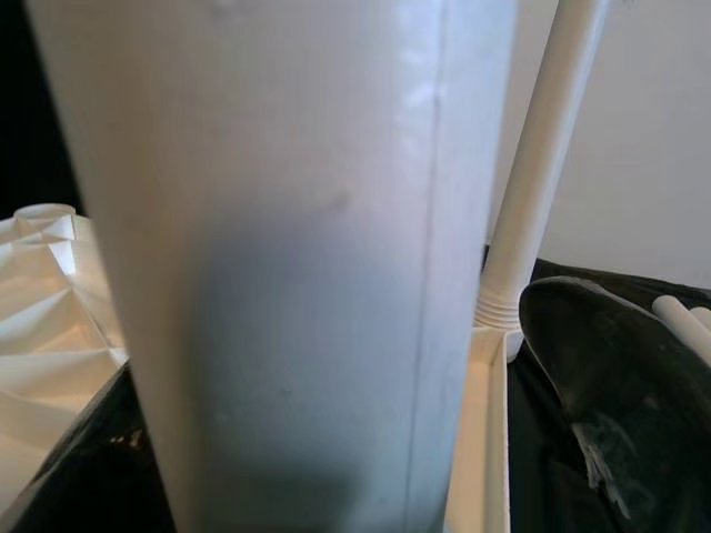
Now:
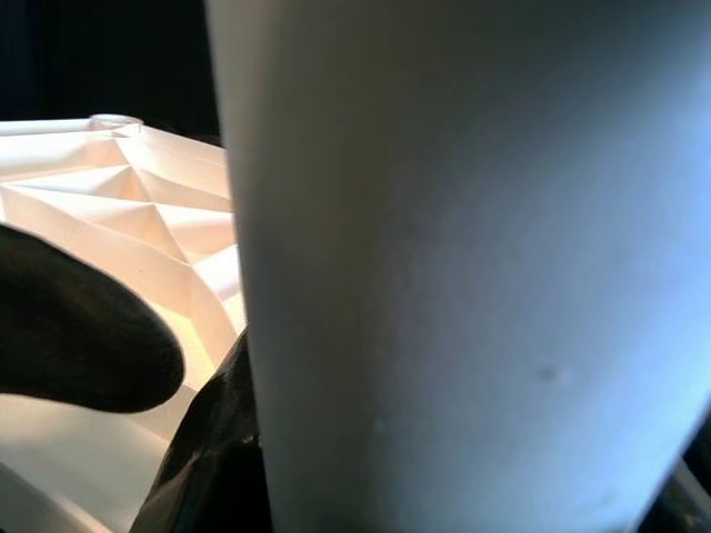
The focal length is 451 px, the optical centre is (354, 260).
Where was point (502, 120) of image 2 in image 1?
out of view
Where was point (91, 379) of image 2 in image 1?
out of view
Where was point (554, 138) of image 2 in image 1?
out of view
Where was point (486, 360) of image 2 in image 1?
out of view
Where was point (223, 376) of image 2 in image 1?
on the gripper
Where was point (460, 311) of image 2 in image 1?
out of view
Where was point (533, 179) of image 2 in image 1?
out of view
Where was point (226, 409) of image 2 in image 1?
on the gripper
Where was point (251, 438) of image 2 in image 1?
on the gripper
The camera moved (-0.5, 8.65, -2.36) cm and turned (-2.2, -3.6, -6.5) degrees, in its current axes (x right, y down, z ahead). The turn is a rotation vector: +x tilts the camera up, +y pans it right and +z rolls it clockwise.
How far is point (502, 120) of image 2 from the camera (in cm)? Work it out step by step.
Match in image 1: out of view, so can't triangulate
Depth by eye ≈ 4.7 cm
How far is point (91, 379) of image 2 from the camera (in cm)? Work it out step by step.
Match in image 1: out of view, so can't triangulate
Depth by eye ≈ 8.2 cm
